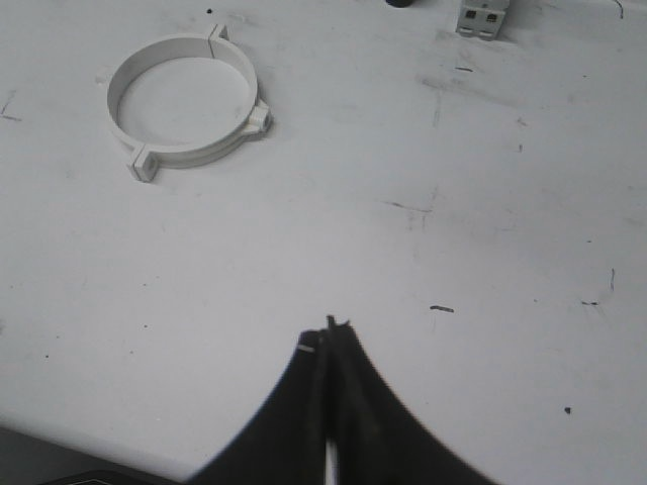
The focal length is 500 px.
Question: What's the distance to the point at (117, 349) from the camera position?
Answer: around 13 inches

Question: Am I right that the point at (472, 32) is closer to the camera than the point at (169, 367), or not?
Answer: no

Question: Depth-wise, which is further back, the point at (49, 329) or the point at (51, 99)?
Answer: the point at (51, 99)

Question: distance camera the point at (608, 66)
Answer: around 17 inches

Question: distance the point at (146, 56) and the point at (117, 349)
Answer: around 10 inches

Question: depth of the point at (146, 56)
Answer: around 17 inches

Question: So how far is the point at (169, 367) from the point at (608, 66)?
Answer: around 17 inches

